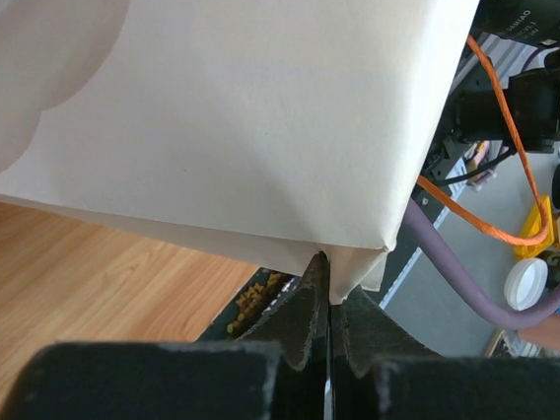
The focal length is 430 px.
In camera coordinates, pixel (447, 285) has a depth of 0.557 meters.
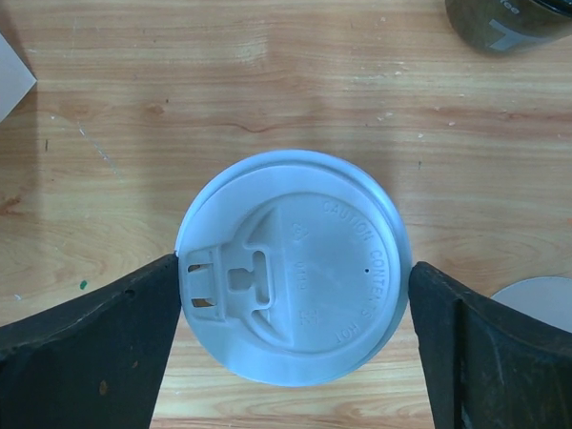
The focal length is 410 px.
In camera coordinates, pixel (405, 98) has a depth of 0.233 meters.
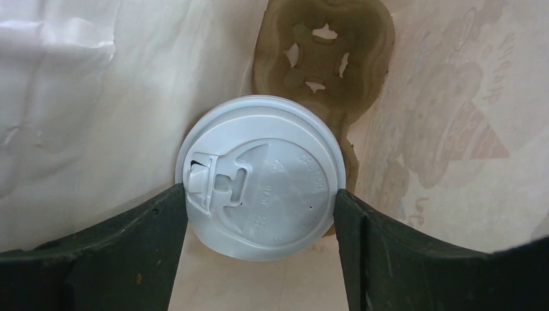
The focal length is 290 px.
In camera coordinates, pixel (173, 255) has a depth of 0.124 meters.
